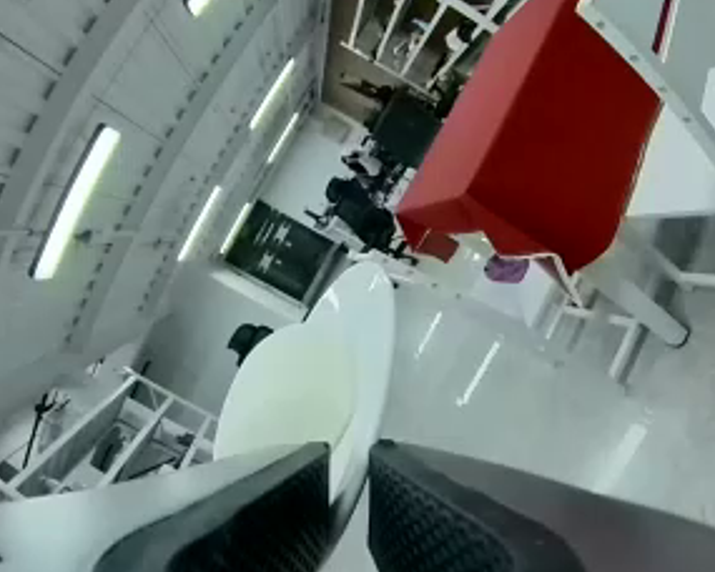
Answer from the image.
**Question:** Checking: how far is the spot at pixel (523,169) from my camera right now, in cm? A rough figure will do. Spell it out.
**Answer:** Sixty-seven centimetres

**Question:** The spot at pixel (693,405) — depth, in cm? A rough figure will do. Spell it out.
**Answer:** Seventy-nine centimetres

**Question:** does the camera sit more than 50 centimetres from the spot at pixel (698,279)
Reply YES or NO.
**Answer:** YES

**Question:** Could you work out the distance between the spot at pixel (693,405) and the spot at pixel (523,169), in cm? A rough figure will do. Spell it out.
**Answer:** Seventy-nine centimetres

**Question:** What's the distance from my viewpoint to the spot at pixel (590,242), in cm? A rough figure will do. Spell it out.
**Answer:** Sixty-nine centimetres

**Question:** If you stretched a string from the spot at pixel (698,279) straight to the spot at pixel (307,297), how long would it be, in cm? A rough figure will do. Spell it out.
**Answer:** Three hundred seventy-three centimetres

